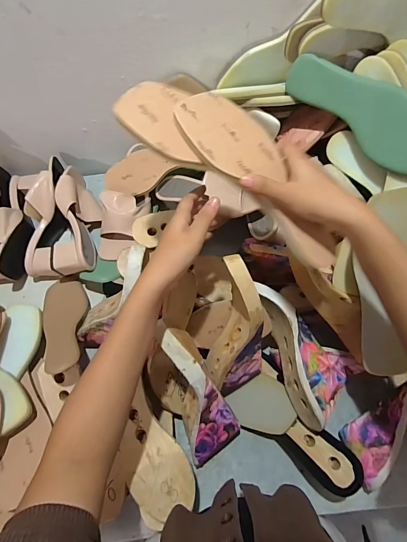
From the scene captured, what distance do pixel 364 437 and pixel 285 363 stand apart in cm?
16.1

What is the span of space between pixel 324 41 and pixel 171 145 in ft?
1.06

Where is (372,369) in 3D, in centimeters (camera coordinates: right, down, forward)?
(22.6, 13.2, 43.5)

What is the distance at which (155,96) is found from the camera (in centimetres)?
36.4

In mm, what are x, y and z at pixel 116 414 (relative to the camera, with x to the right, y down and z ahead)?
(-87, 144, 329)

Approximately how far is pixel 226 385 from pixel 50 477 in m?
0.27

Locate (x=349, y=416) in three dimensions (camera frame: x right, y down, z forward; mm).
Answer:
(242, 240, 539)

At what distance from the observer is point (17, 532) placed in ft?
0.80

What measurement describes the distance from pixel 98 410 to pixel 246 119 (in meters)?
0.35

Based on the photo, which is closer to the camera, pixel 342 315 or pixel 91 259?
pixel 342 315

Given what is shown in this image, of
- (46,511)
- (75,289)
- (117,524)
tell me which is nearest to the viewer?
(46,511)

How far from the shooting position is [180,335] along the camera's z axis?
16.89 inches

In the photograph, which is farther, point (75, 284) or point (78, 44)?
point (75, 284)

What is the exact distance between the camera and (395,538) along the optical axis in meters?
1.04

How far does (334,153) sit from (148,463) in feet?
1.74

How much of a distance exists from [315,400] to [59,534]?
32.8 centimetres

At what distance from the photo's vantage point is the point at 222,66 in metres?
0.54

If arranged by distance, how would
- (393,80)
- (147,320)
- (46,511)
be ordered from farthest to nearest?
(393,80) > (147,320) > (46,511)

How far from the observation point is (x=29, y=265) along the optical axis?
0.61 metres

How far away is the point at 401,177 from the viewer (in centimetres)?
43.6

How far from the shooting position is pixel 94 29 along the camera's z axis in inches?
18.36

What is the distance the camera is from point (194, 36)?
1.605ft

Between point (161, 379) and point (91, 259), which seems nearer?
point (161, 379)
